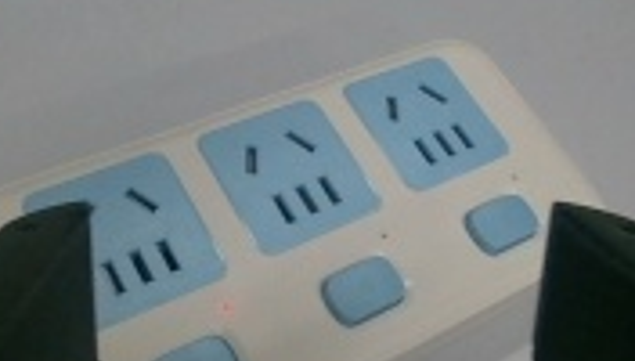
1. Quick check: how far is the power strip at <261, 261> from point <514, 55>? Reply in plain English.
The 3D distance between the power strip at <261, 261> and point <514, 55> comes to 14.0 cm.
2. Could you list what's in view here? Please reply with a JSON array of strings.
["white power strip with light blue socket panels and buttons", "two dark gripper fingers", "plain grey surface"]
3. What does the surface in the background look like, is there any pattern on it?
It looks plain and grey, with no obvious pattern.
4. point <535, 232> further than 44 cm from cam
no
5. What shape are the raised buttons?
Rounded rectangles
6. Please verify whether the lens is less than 40 cm from the power strip at <261, 261>.
yes
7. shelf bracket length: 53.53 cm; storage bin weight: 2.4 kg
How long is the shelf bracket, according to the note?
53.53 cm
